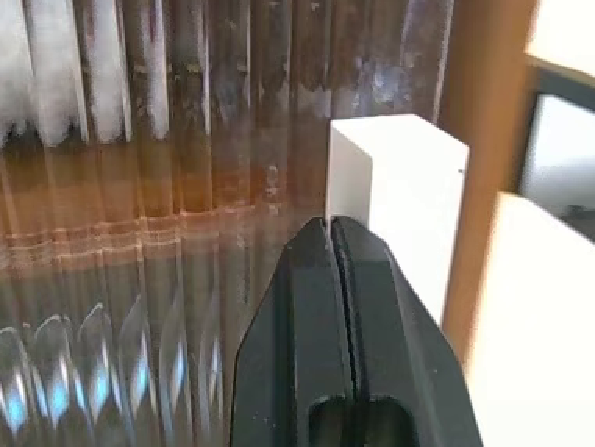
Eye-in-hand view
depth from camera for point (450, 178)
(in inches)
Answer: About 4.2 in.
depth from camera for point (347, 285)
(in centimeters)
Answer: About 8.2 cm.
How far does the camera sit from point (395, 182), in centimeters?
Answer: About 10.3 cm.
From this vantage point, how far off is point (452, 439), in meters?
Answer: About 0.066 m.
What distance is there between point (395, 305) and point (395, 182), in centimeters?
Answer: About 3.1 cm.
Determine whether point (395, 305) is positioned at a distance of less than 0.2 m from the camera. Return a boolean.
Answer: True
